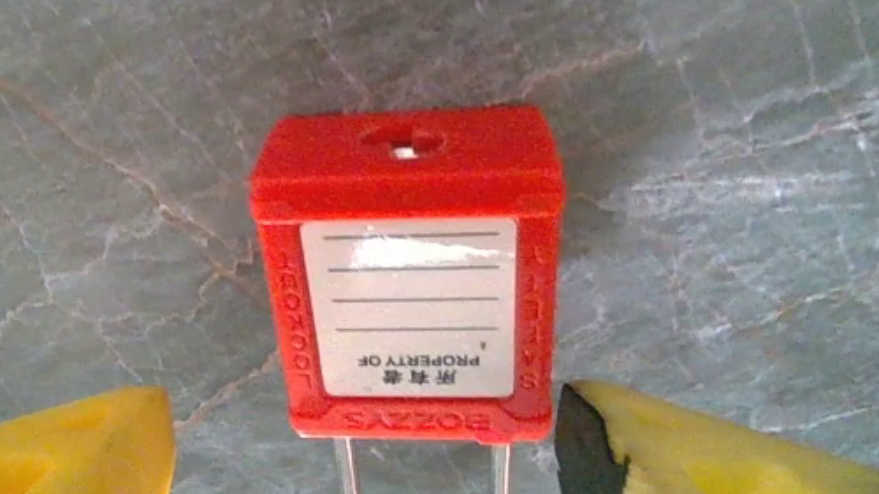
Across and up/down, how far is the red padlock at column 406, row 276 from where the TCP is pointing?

The offset is 1 cm to the right and 2 cm up.

